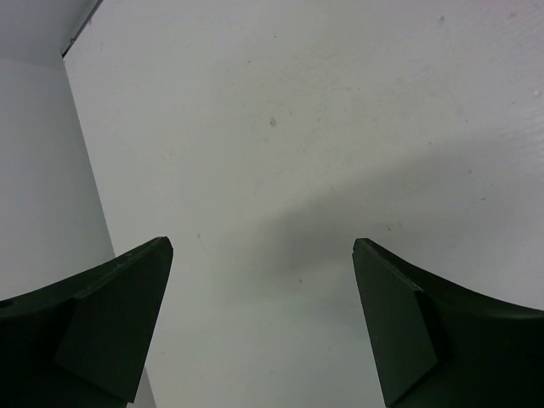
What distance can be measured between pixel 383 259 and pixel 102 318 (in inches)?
3.48

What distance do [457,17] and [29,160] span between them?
0.57 meters

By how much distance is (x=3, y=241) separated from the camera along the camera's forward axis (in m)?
0.45

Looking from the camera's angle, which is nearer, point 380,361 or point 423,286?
point 423,286

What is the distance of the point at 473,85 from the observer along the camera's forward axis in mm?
186

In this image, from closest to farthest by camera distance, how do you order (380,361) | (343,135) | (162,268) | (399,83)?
(380,361), (162,268), (399,83), (343,135)

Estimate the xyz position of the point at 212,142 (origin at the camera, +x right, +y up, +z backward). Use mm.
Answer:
(-58, 62, -313)

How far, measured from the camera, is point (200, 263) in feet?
1.13

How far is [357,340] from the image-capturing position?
0.808ft

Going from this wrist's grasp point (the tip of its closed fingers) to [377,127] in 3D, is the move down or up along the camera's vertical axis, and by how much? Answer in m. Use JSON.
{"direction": "up", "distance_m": 0.071}

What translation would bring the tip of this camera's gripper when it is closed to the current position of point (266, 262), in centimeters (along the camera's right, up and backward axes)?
(-0.1, -3.0, -14.1)

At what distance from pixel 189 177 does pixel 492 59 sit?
26.5 cm

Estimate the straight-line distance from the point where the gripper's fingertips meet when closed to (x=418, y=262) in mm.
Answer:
120

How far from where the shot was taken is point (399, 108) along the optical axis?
8.31 inches

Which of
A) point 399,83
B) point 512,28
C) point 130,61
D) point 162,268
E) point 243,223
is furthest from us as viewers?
point 130,61

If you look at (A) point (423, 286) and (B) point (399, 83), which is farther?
(B) point (399, 83)

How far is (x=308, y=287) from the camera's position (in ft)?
0.88

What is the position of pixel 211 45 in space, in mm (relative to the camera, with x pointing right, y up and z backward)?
(-58, 149, -302)

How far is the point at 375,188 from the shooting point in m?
0.23

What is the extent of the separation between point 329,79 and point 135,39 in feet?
0.83

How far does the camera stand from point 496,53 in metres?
0.18

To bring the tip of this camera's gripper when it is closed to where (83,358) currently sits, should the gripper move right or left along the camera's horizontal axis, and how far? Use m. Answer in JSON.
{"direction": "left", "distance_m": 0.042}

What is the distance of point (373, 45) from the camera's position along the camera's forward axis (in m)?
0.22

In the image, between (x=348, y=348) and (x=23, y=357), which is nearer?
(x=23, y=357)

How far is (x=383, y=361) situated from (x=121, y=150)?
0.40 m

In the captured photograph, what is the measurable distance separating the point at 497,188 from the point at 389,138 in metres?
0.07

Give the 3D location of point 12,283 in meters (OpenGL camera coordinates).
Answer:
(-0.355, -0.101, -0.445)
